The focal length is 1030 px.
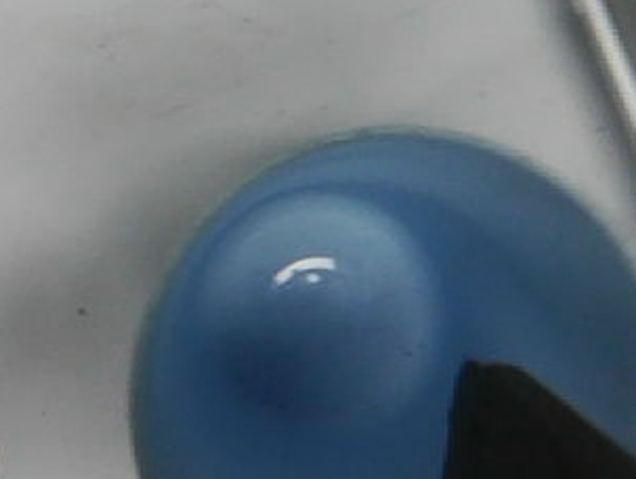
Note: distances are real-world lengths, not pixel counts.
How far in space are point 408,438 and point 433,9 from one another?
3.51 inches

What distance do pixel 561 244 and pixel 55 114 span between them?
106 millimetres

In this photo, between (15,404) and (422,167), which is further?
(15,404)

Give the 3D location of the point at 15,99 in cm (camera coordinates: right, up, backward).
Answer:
(-6.2, 2.9, -20.7)

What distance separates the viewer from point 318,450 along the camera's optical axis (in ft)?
0.656

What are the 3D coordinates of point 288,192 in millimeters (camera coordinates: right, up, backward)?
(-6, 9, -205)

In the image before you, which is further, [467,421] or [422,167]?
[422,167]

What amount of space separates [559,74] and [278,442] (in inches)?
3.88

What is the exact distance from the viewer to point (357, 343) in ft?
0.700

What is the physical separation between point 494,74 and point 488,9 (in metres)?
0.014

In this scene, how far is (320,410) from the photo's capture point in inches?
8.29

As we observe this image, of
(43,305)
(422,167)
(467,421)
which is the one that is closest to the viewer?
(467,421)

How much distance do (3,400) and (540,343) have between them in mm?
109

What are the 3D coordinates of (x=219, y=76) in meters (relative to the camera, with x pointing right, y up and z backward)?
(-0.021, 0.034, -0.214)

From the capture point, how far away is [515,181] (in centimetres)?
16.1

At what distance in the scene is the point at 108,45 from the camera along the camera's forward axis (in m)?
0.210

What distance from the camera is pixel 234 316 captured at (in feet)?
0.684

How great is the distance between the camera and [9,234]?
209 millimetres

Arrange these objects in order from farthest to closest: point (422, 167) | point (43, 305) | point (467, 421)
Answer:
point (43, 305)
point (422, 167)
point (467, 421)

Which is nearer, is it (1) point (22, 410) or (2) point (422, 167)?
(2) point (422, 167)

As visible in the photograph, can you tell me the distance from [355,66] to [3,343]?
0.094 metres

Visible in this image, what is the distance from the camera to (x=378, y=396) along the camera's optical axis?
0.699ft

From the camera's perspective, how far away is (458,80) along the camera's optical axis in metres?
0.223
